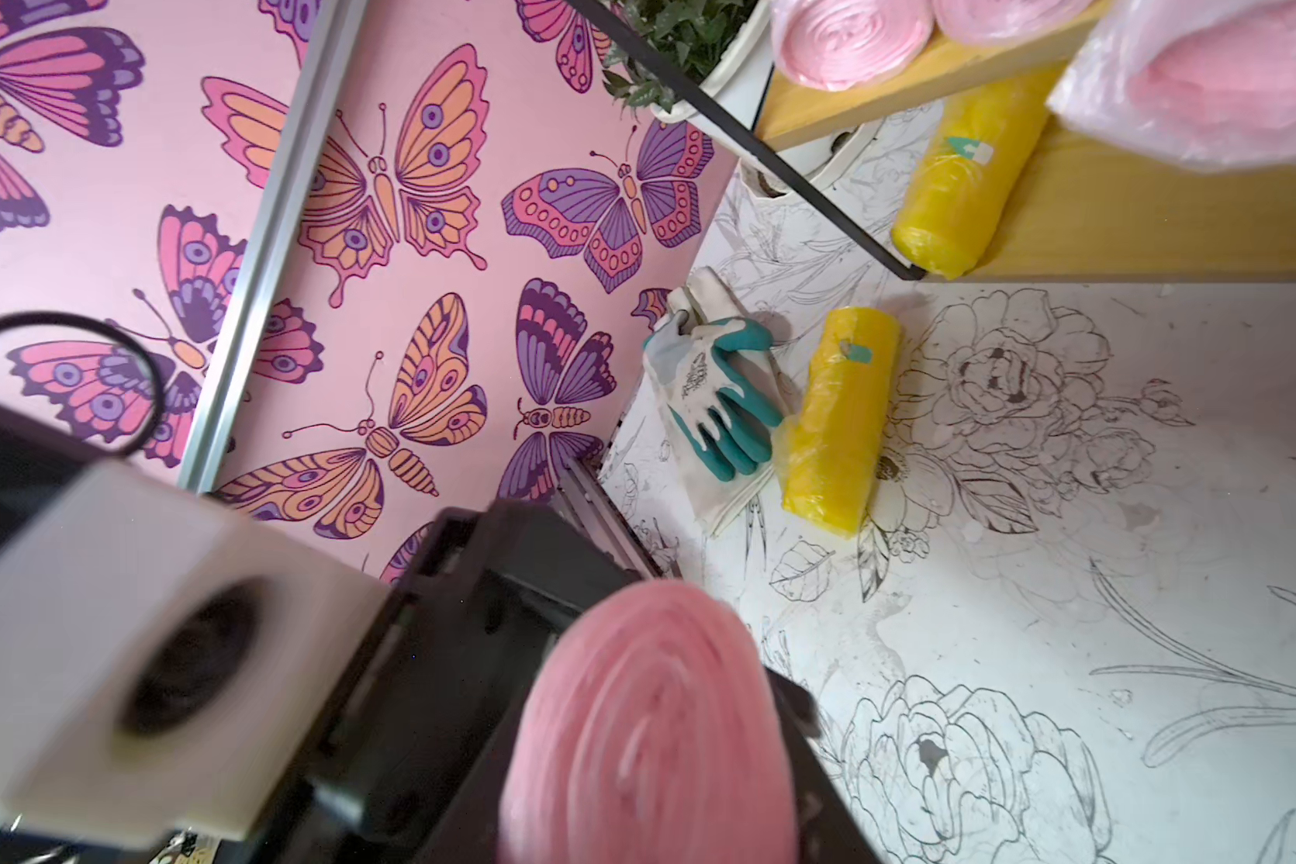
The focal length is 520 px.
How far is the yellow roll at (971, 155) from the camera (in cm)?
29.6
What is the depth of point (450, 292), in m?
0.575
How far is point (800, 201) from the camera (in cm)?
48.2
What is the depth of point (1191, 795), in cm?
20.8
